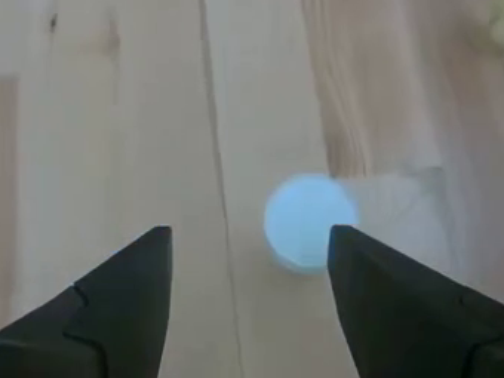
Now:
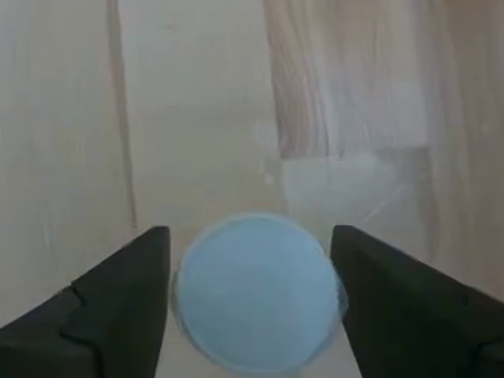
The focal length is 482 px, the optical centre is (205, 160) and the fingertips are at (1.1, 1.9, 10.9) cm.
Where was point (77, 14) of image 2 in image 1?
[186, 85]
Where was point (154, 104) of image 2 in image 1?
[239, 143]
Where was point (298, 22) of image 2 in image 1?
[338, 83]
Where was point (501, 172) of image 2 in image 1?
[500, 183]
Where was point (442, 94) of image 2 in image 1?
[448, 129]
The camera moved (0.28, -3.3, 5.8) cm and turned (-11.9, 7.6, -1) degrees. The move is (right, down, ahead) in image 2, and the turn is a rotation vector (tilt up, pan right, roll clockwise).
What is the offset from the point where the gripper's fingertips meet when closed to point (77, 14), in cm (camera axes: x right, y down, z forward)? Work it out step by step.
In image 1: (186, 85)
Lens distortion: small
Without the rotation = (186, 85) rotated by (11.9, -7.6, 1) degrees = (120, -26)
Shift in x = 120 - 77 = 43 px
Pixels from centre = 120 - 205 = -85 px
Depth = (focal length · move right - pixels from centre · move ahead) / shift = (482 · 0.28 - (-85) · 5.8) / 43 = (134.96 - (-493)) / 43 = 627.96 / 43 = 14.6 cm
Right of the camera = (x - centre x) · depth / focal length = (77 - 205) · 14.6 / 482 = -3.9 cm
Down from the camera = (y - centre y) · depth / focal length = (14 - 160) · 14.6 / 482 = -4.4 cm
From the fingertips = (right, down, depth) - fingertips = (-3.9, -4.4, 14.6) - (1.1, 1.9, 10.9) = (-5.0, -6.3, 3.7) cm
Between the fingers? no
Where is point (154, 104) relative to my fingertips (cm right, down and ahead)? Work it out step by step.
In image 1: (239, 143)
Lens distortion: small
Without the rotation = (239, 143) rotated by (11.9, -7.6, 1) degrees = (176, 40)
Shift in y = 40 - 104 = -64 px
Pixels from centre = 40 - 160 = -120 px
Depth = (focal length · move down - pixels from centre · move ahead) / shift = (482 · (-3.3) - (-120) · 5.8) / (-64) = (-1590.6 - (-696)) / (-64) = -894.6 / (-64) = 14.0 cm
Right of the camera = (x - centre x) · depth / focal length = (154 - 205) · 14.0 / 482 = -1.5 cm
Down from the camera = (y - centre y) · depth / focal length = (104 - 160) · 14.0 / 482 = -1.6 cm
From the fingertips = (right, down, depth) - fingertips = (-1.5, -1.6, 14.0) - (1.1, 1.9, 10.9) = (-2.6, -3.5, 3.1) cm
Between the fingers? no
